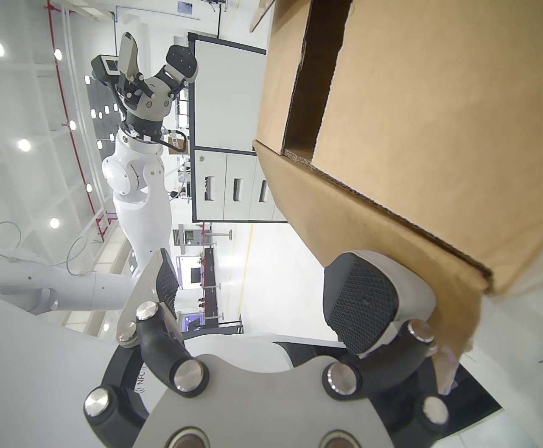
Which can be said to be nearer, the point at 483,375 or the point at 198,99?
the point at 483,375

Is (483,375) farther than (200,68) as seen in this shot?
No

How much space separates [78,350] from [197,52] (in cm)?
85.7

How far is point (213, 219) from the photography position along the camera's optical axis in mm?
1046

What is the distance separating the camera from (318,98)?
27.1 cm

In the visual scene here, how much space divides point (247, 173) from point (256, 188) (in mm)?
90

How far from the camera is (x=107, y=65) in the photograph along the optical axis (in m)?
0.31

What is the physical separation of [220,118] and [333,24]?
0.65 meters

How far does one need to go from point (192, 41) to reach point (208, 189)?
54.5cm

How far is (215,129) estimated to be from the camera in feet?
2.67

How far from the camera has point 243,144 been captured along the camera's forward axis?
2.886 feet

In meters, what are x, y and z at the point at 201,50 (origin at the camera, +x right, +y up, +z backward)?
(-0.220, 0.599, -0.665)

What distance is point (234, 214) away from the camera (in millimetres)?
1063

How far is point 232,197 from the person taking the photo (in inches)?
39.72

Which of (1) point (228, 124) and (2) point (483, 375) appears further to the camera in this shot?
(1) point (228, 124)

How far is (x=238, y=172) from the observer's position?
947mm

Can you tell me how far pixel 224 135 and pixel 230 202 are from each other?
1.039ft

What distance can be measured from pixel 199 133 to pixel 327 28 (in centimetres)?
68.1

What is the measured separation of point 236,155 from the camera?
0.90 m

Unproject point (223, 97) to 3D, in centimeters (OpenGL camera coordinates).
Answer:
(-16.0, 48.4, -75.9)

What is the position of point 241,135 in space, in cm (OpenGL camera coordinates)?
(-10.6, 37.8, -85.4)
